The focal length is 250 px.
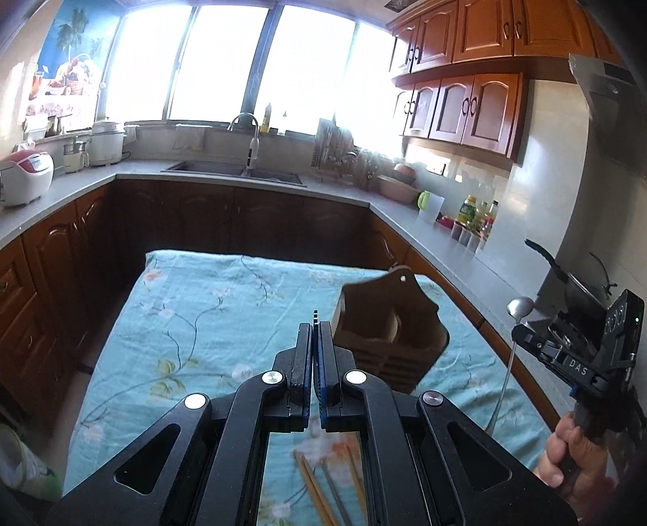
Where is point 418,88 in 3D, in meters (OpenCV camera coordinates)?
(0.708, -1.175, 1.232)

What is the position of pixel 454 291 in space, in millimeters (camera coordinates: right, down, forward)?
(436, 78, 669)

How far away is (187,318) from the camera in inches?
15.00

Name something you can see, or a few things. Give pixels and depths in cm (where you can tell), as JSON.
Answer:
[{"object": "pan", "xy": [574, 278]}, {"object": "holder", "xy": [390, 328], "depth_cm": 29.0}, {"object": "rice cooker", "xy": [24, 178]}, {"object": "grey counter", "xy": [445, 239]}, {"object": "sink", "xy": [239, 168], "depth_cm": 147.9}, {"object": "teal floral cloth", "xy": [210, 307], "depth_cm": 42.1}]

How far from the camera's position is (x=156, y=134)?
133.5 cm

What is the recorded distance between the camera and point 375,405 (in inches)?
2.54

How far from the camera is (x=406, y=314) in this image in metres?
0.32

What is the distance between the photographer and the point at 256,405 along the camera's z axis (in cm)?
6.5

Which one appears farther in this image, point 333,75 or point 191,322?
point 333,75

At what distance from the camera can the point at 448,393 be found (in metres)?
0.34

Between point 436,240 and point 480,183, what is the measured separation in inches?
23.06

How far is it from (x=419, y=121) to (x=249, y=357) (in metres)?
1.58

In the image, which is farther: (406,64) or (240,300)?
(406,64)

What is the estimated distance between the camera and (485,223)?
1.00m

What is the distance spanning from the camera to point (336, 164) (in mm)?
1521

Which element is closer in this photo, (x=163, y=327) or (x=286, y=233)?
(x=163, y=327)

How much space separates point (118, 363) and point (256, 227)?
1.07m

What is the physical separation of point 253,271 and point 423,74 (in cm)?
150.2
